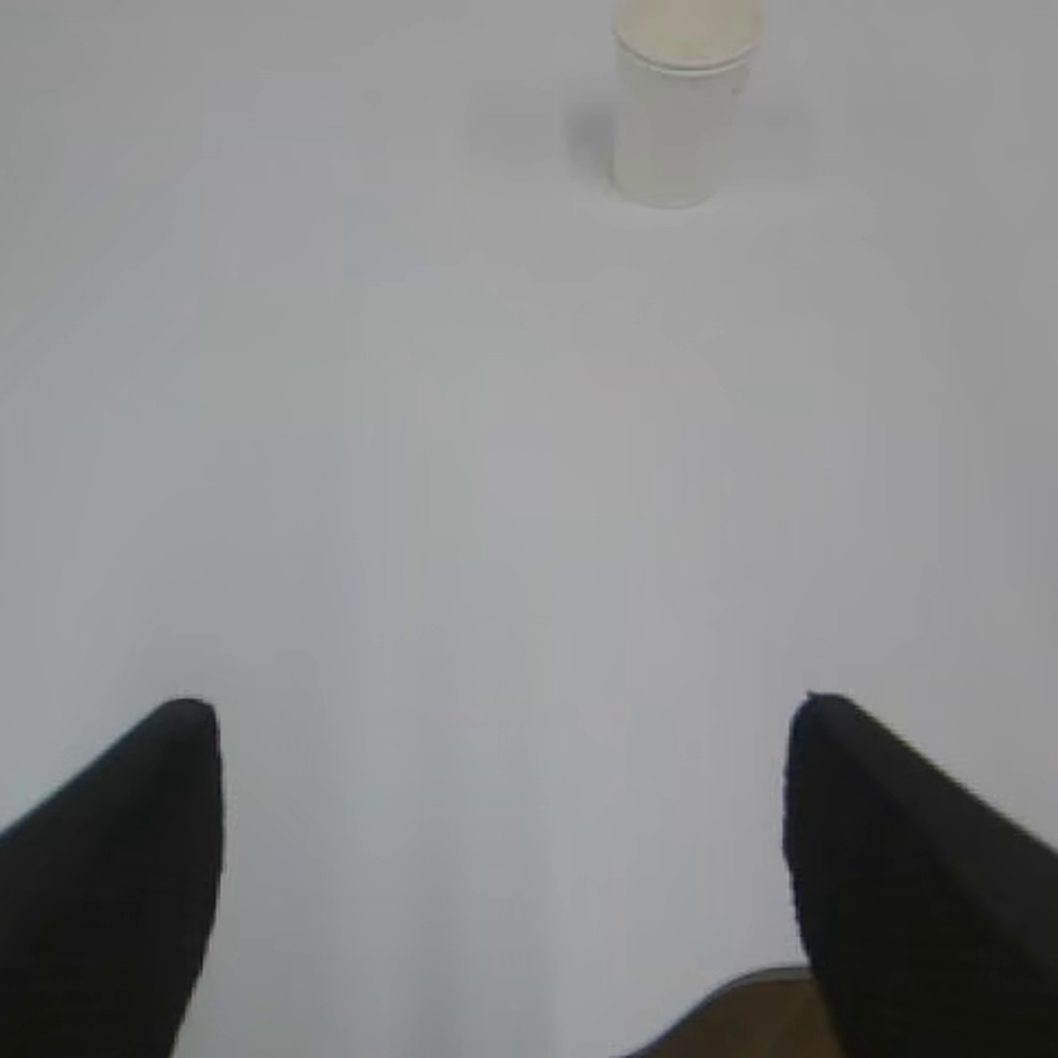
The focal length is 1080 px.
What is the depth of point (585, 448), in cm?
45.0
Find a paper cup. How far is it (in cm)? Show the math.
Position in the image: (684, 100)
Opposite edges: (617, 101), (736, 105)
Size in pixels = sqrt((736 - 617)^2 + (105 - 101)^2) = 119 px
Physical size ≈ 5.5 cm
Depth = focal length * physical size / size in pixels = 1080 * 5.5 / 119 = 49.9 cm
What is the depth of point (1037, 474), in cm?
44.5
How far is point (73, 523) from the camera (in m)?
0.424
